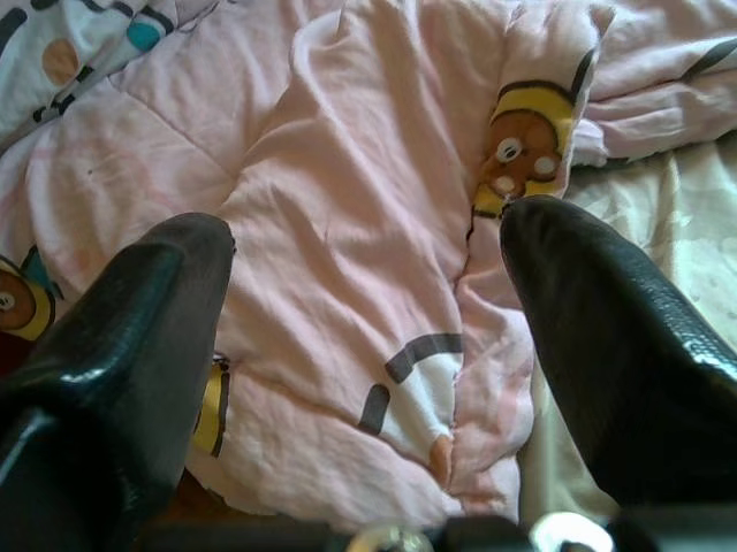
camera to the spot at x=712, y=115 distance pls
(in mm) No need to be exact.
311
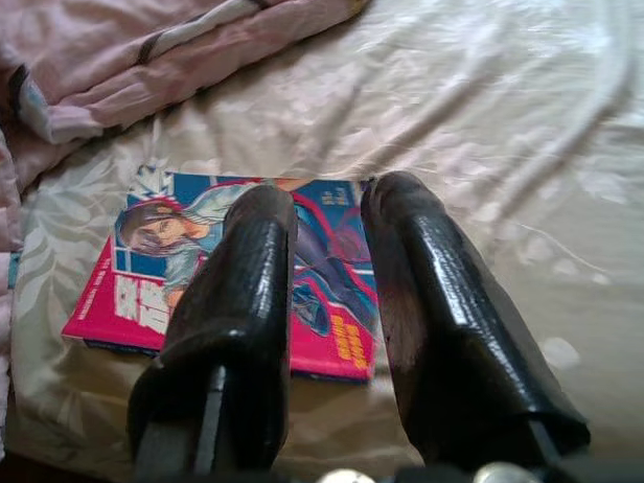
camera to the spot at x=345, y=459 distance pls
(in mm) No need to be exact.
260
